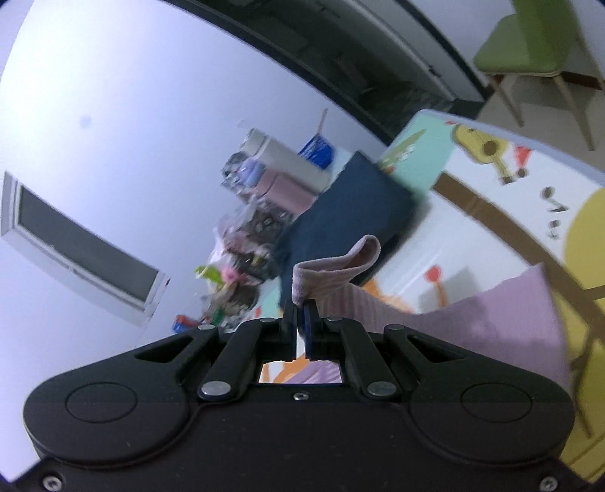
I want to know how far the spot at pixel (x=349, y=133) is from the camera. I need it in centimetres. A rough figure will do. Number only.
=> 133
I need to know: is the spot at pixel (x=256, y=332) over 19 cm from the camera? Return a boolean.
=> false
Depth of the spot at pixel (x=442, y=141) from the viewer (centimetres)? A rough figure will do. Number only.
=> 40
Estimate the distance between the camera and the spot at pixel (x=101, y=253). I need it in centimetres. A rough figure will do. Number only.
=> 158
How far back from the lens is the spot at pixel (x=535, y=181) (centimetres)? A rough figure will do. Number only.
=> 22
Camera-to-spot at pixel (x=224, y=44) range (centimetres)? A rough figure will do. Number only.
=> 106
